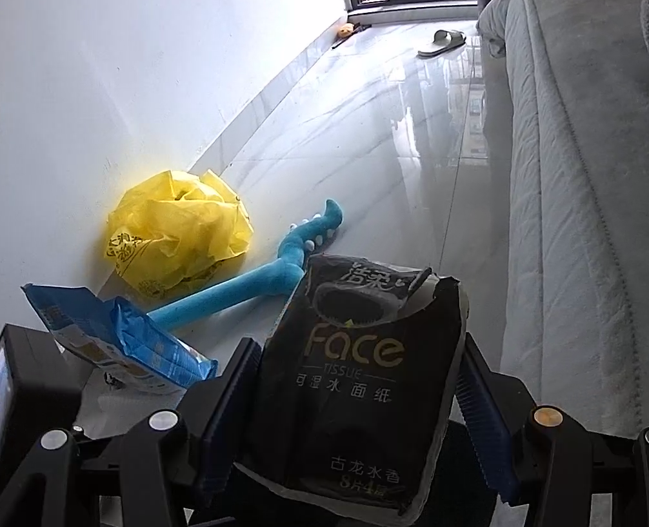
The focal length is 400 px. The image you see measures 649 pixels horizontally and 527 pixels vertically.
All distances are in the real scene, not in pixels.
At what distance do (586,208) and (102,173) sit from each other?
930 millimetres

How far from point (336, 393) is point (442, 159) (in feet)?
3.05

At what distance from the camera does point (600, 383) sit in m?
0.14

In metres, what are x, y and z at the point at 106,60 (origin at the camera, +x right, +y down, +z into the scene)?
(-0.529, -0.467, 0.747)

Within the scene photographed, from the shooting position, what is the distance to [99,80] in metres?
0.74

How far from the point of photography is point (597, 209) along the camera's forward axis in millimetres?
189

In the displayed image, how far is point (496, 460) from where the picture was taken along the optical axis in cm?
7.3

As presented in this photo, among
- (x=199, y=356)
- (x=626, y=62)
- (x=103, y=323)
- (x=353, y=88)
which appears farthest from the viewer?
(x=353, y=88)

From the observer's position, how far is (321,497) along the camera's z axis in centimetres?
8.5

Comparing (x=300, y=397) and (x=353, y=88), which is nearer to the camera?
(x=300, y=397)

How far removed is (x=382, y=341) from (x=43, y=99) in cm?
88.2

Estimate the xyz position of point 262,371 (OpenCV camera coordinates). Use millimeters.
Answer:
(-18, 32, 113)

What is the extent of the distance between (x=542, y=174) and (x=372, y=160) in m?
0.74

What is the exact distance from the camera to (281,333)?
0.388 ft

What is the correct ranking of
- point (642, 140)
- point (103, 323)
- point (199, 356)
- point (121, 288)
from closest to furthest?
point (642, 140), point (103, 323), point (199, 356), point (121, 288)

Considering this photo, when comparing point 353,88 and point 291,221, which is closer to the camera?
point 291,221

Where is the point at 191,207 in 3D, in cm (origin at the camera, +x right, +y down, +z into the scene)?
(-28.9, -11.8, 82.3)

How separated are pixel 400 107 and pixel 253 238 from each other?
2.052 ft

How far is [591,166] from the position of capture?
21.2 cm

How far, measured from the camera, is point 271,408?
0.334ft

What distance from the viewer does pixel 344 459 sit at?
3.45 inches

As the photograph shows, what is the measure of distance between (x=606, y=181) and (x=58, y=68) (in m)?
0.95

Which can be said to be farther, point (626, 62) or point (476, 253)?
point (476, 253)
